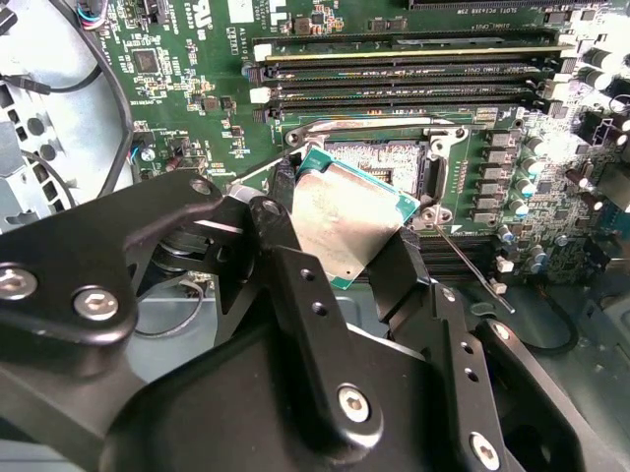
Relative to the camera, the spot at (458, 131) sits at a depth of 8.6 inches.
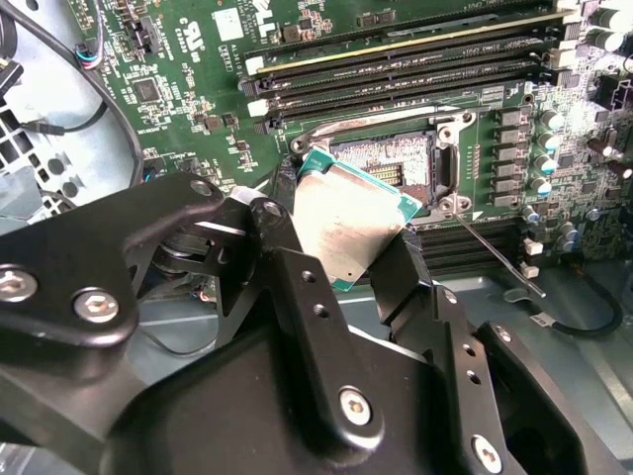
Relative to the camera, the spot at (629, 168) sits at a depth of 8.6 inches.
